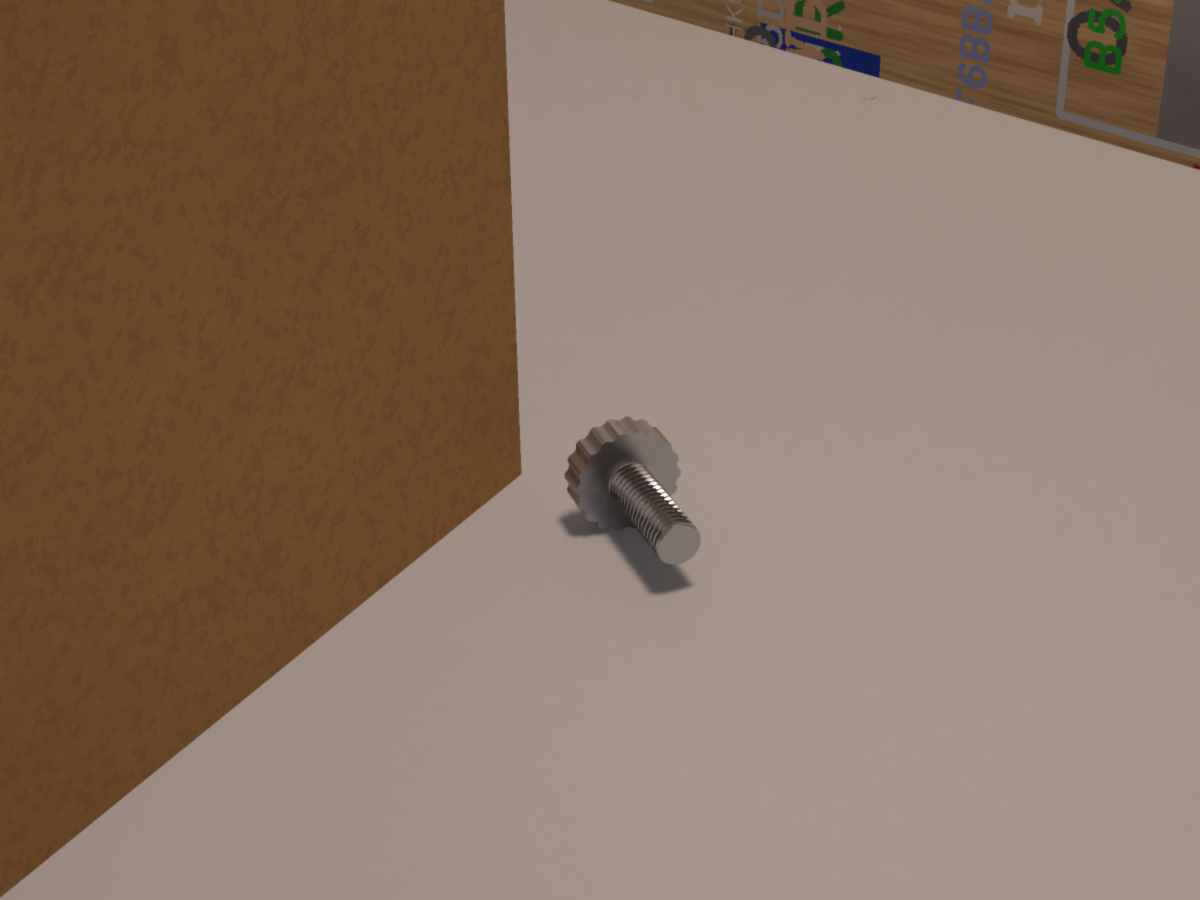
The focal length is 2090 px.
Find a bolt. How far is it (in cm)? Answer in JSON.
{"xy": [632, 486], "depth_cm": 43.5}
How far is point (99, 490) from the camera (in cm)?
34.8
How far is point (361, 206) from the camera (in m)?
0.39
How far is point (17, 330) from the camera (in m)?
0.32
